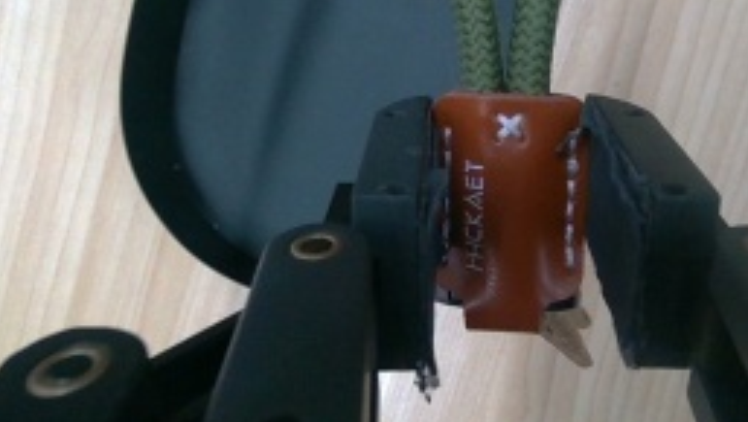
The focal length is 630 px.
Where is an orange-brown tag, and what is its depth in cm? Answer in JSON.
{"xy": [513, 141], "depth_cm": 9.9}
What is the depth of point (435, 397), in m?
0.274
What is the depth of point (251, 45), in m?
0.271
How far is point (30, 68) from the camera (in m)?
0.283
